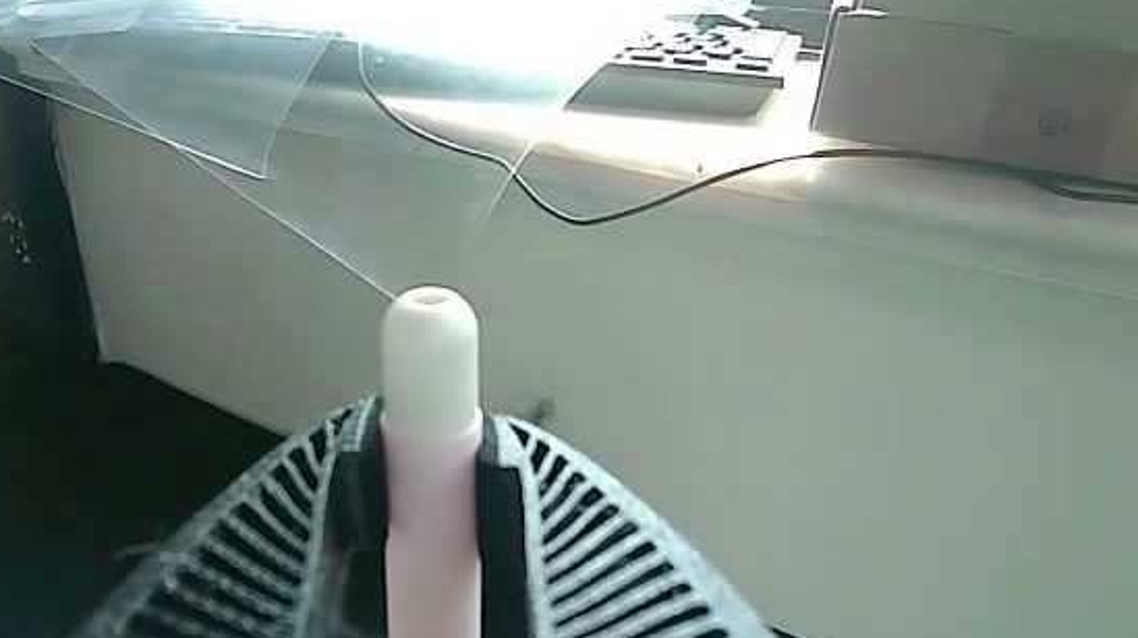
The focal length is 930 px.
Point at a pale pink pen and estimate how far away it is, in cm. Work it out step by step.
Position in the image: (436, 537)
Edge pixels: (388, 534), (475, 534)
Apparent size = 475 - 388 = 87 px
Real size ≈ 1.3 cm
Distance from the camera = focal length * real size / apparent size = 930 * 1.3 / 87 = 13.9 cm
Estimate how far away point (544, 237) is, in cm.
49.2
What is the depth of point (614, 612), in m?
0.09
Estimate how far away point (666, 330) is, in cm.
47.5
